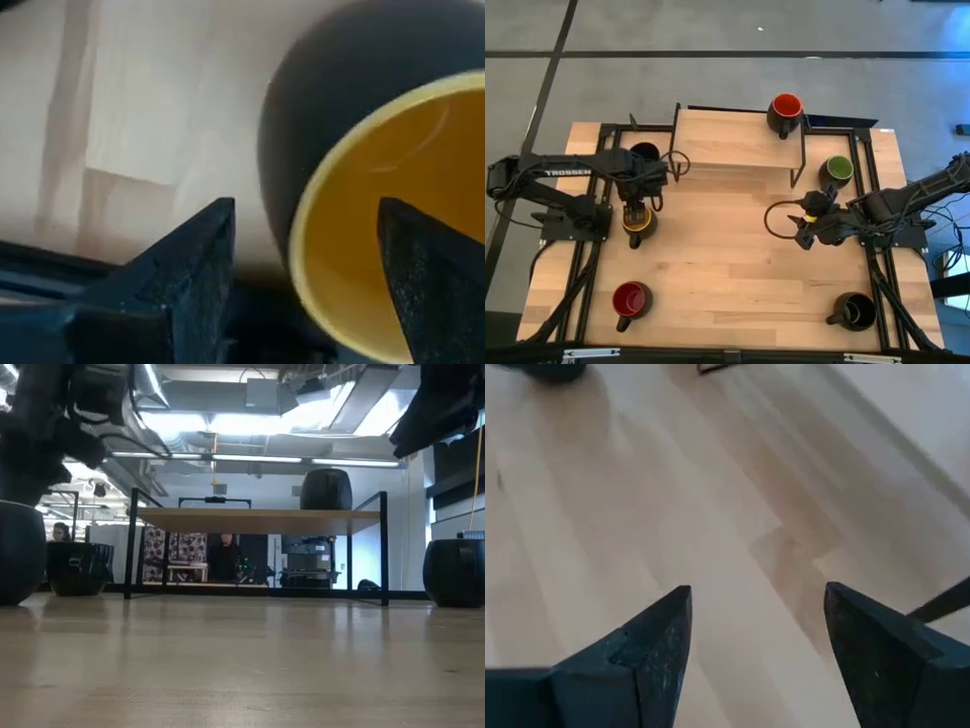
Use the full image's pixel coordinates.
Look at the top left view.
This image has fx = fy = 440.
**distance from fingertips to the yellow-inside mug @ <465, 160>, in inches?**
4.2

